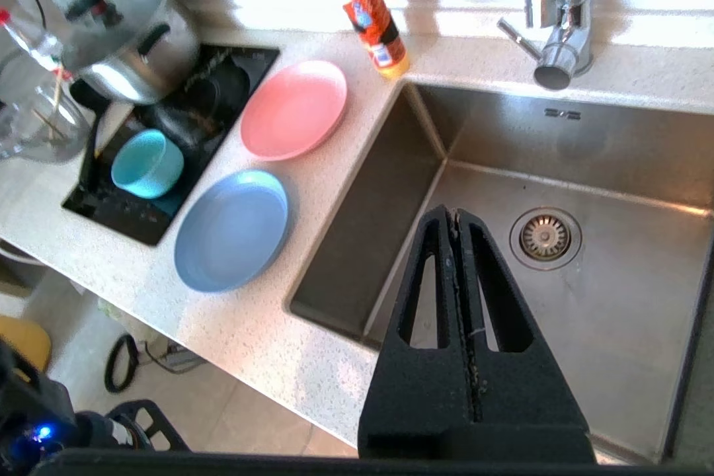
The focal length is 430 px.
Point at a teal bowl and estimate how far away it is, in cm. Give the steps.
Position in the image: (147, 169)
Edges: (126, 190), (170, 141)
Size in pixels = √((170 − 126)² + (190 − 141)²) = 66 px
True size ≈ 10.7 cm
Distance = focal length × true size ÷ size in pixels = 430 × 10.7 ÷ 66 = 69.7 cm
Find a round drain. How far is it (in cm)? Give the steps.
Position in the image: (546, 229)
Edges: (510, 238), (581, 238)
Size in pixels = 581 − 510 = 71 px
True size ≈ 11.1 cm
Distance = focal length × true size ÷ size in pixels = 430 × 11.1 ÷ 71 = 67.2 cm
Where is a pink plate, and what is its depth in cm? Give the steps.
Position in the image: (296, 104)
Edges: (251, 151), (340, 69)
Size in pixels = √((340 − 251)² + (151 − 69)²) = 121 px
True size ≈ 19.7 cm
Distance = focal length × true size ÷ size in pixels = 430 × 19.7 ÷ 121 = 70.0 cm
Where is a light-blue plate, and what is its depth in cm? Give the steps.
Position in the image: (232, 233)
Edges: (182, 279), (282, 186)
Size in pixels = √((282 − 182)² + (279 − 186)²) = 137 px
True size ≈ 19.5 cm
Distance = focal length × true size ÷ size in pixels = 430 × 19.5 ÷ 137 = 61.2 cm
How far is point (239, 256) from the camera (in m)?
0.625
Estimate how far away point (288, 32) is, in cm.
82.6
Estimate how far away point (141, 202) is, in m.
0.749
